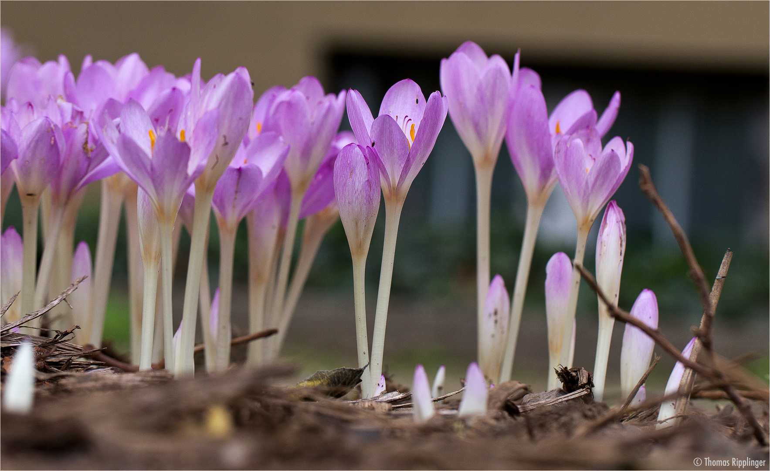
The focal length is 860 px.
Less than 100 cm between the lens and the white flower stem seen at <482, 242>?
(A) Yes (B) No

A

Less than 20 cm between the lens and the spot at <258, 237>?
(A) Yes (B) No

B

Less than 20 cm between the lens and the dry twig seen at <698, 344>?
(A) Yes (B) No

B

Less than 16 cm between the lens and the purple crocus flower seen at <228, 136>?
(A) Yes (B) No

B

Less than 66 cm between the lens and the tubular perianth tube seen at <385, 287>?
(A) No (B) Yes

B

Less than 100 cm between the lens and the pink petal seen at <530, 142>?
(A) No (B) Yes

B

